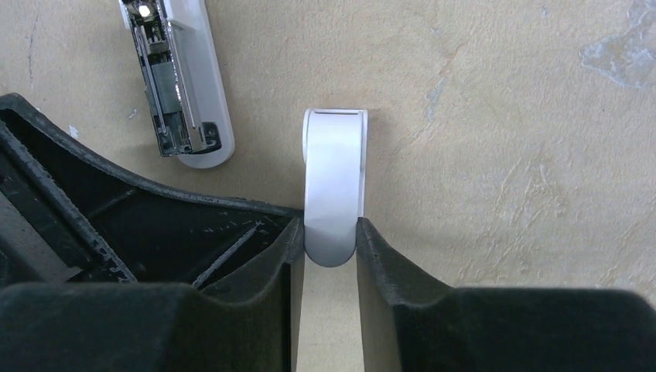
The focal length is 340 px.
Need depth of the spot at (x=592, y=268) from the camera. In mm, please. ~171 millimetres
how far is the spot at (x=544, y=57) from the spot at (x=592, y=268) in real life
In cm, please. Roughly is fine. ~11 centimetres
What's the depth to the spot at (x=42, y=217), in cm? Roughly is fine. ~9 centimetres
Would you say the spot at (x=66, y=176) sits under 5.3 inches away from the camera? Yep
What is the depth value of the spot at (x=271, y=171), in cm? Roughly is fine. ~17 centimetres
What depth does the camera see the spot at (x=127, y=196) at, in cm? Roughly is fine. ~11 centimetres
